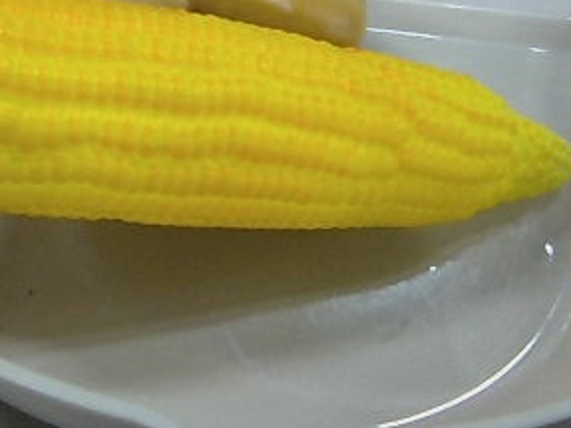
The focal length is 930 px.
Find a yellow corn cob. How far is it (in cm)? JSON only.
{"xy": [20, 98], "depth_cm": 18.2}
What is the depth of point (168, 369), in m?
0.227
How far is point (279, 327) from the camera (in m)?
0.235
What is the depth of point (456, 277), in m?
0.249
